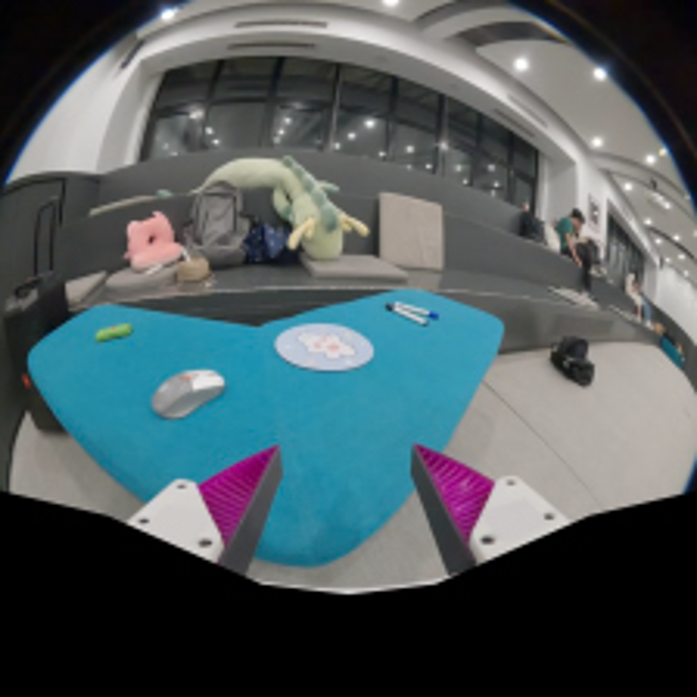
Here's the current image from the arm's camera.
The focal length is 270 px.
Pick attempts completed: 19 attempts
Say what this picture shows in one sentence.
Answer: A gripper reaches toward a blue surface holding a few small items, with tiered grey seating behind it.
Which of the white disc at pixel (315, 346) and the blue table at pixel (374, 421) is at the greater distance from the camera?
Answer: The white disc.
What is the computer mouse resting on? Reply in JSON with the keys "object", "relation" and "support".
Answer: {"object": "computer mouse", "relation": "on", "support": "blue surface"}
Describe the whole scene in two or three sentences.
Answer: A gripper with two magenta-padded fingers faces a blue padded surface with a few small objects spread over it. Behind it is tiered grey seating with plush toys, cushions and a backpack, below a row of dark windows. A few people are in the background on the right, and ceiling lights shine overhead.
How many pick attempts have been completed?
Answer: 19 pick attempts have been completed.
